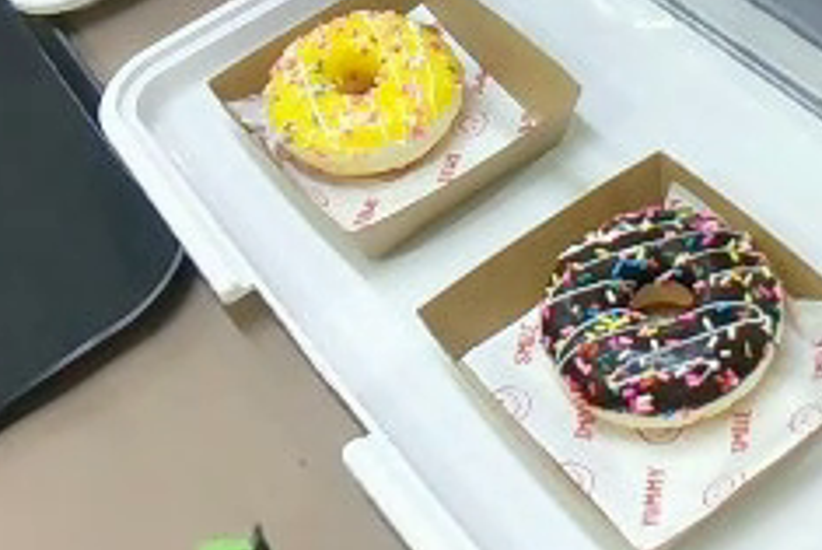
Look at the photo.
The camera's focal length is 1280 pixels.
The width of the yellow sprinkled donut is nine centimetres.
